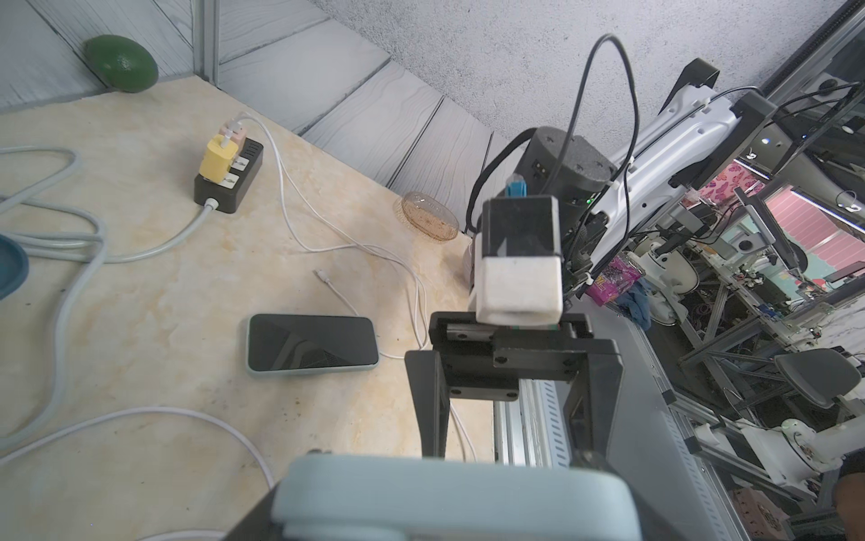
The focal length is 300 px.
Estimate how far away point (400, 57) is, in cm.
60.0
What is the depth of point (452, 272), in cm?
60.0
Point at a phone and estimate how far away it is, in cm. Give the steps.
Pixel: (295, 344)
Opposite edges: (312, 315), (312, 373)
Span in pixels = 373 - 315 = 58 px
Actual span ≈ 6.9 cm
Depth = focal length · actual span / span in pixels = 300 · 6.9 / 58 = 35.7 cm
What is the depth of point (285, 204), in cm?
48.1
